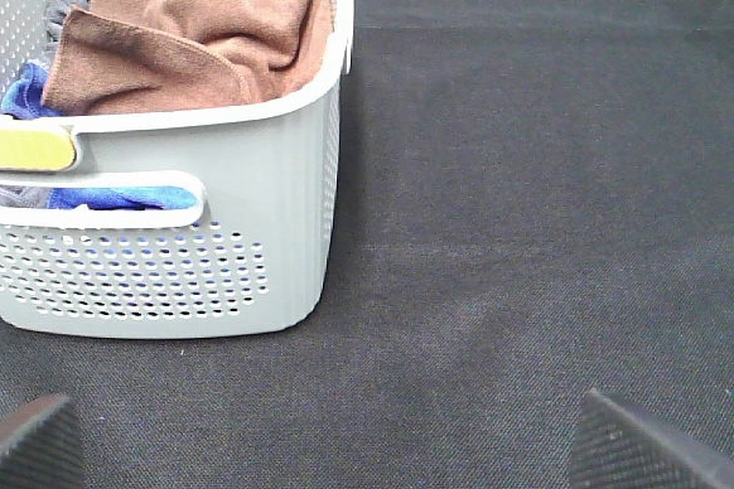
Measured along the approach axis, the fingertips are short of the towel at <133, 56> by 37.9 cm.
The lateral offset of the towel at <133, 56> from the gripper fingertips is 13.5 cm left.
